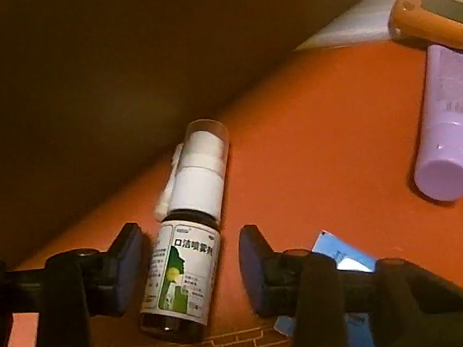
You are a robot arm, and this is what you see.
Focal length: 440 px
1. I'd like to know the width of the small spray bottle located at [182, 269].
2 cm
